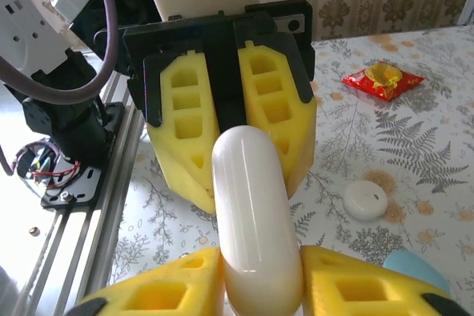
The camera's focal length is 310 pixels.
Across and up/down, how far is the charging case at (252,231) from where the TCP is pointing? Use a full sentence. In the plane perpendicular to the gripper's axis, the tool must move to align with the charging case by 0.3cm left and 1.6cm up.
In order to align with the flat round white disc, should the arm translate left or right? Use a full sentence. To grasp the flat round white disc, the jaws have to slide right.
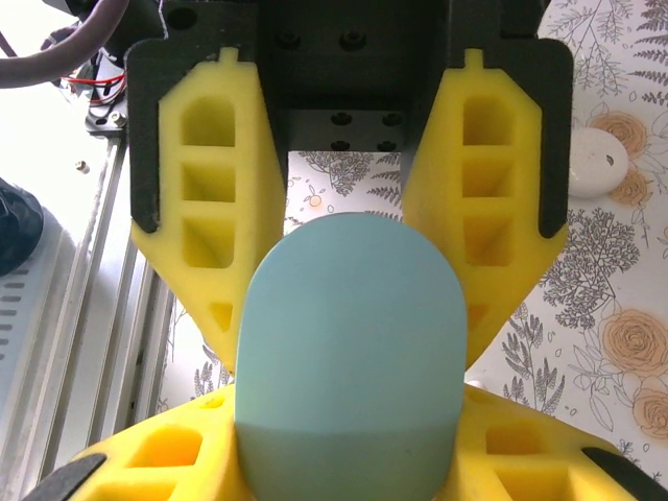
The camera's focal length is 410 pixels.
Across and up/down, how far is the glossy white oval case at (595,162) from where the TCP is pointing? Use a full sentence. In the plane perpendicular to the gripper's axis, the tool must move to align with the glossy white oval case at (595,162) by 17.0cm right and 1.2cm up.
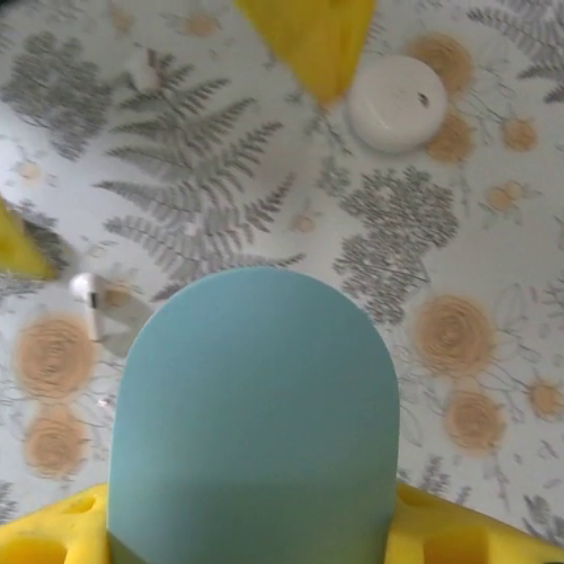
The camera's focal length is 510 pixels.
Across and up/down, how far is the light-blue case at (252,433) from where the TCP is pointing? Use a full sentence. In the plane perpendicular to the gripper's axis, the tool must move to align with the light-blue case at (252,433) by 0.1cm right and 2.9cm up.
